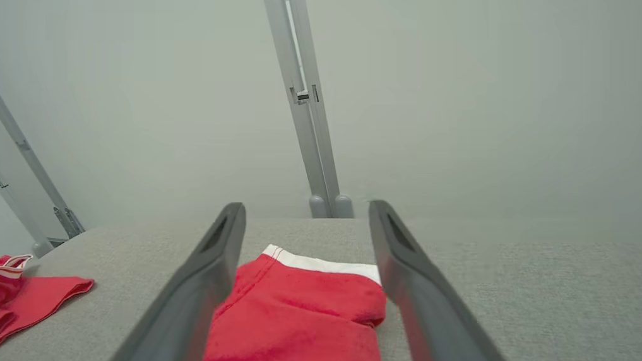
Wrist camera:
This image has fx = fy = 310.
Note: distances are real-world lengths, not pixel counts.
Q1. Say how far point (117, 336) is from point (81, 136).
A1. 840 millimetres.

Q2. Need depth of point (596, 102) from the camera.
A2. 529 millimetres.

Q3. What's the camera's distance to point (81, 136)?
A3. 891 millimetres.

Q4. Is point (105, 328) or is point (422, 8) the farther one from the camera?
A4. Point (422, 8).

